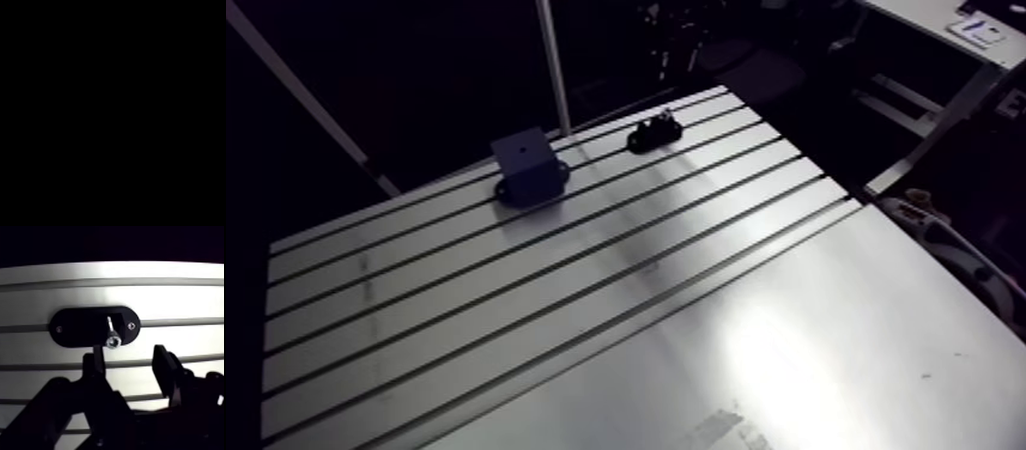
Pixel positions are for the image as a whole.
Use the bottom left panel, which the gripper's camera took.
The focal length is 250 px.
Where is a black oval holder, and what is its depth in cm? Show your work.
Location: (77, 327)
Opposite edges: (47, 327), (141, 327)
Span in the image = 141 - 47 = 94 px
Physical span ≈ 10.6 cm
Depth = focal length · physical span / span in the image = 250 · 10.6 / 94 = 28.2 cm
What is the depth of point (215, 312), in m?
0.288
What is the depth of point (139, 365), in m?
0.305
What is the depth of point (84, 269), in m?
0.276
